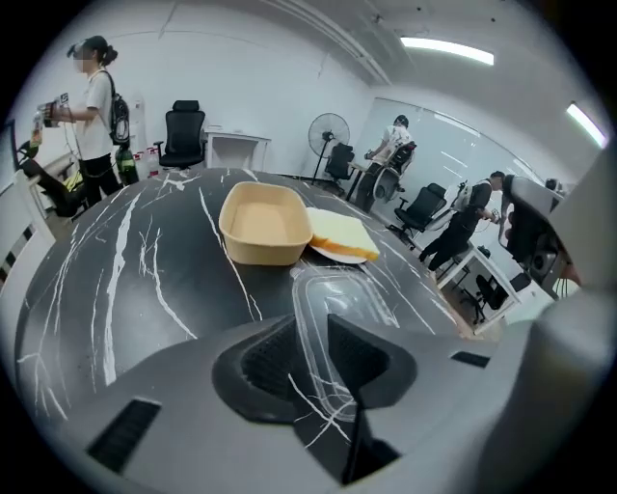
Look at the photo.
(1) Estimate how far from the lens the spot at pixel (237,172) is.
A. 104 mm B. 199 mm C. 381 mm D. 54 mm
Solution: C. 381 mm
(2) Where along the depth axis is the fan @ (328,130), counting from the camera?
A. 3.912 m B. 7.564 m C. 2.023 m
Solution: C. 2.023 m
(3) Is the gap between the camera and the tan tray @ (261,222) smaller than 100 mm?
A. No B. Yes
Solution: A. No
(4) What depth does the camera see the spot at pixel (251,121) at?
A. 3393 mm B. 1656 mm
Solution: B. 1656 mm
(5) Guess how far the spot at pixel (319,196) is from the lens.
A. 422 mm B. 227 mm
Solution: A. 422 mm
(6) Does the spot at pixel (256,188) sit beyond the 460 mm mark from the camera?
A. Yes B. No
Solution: B. No
